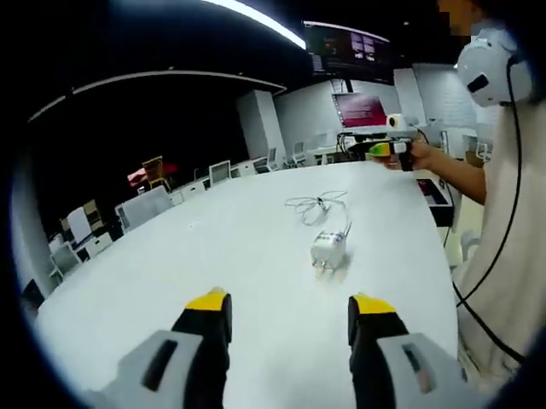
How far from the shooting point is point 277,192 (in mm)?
619

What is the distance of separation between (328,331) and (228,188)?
0.95 meters

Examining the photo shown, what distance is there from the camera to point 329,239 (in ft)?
0.70

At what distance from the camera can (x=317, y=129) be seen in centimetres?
427.4

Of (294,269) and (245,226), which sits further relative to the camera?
(245,226)

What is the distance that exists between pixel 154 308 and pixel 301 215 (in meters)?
0.34

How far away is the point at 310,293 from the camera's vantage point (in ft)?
0.61

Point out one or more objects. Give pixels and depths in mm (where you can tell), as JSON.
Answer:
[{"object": "person", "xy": [531, 230]}, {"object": "white table", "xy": [213, 247], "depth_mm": 347}, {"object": "white charger adapter", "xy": [328, 250], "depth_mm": 201}]

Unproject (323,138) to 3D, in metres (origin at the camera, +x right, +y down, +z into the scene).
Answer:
(0.524, -1.007, 2.325)

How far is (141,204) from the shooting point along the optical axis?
1.13m

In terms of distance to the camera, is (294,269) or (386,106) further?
(386,106)

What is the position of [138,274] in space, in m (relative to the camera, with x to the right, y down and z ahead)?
(-0.340, 0.148, 0.290)

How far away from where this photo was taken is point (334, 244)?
203 mm

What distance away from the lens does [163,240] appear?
0.46 m

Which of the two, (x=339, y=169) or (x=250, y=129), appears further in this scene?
(x=250, y=129)

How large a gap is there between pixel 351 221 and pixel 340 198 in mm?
135

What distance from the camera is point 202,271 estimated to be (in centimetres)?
27.2

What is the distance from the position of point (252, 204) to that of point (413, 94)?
471.4cm
